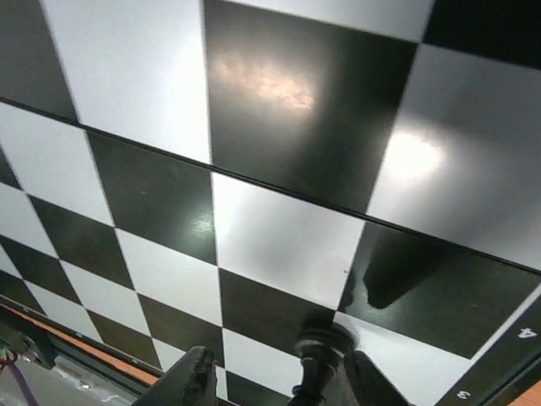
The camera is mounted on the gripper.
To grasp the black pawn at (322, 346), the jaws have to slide right.
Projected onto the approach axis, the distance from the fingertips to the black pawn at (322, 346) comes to 1.0 cm.
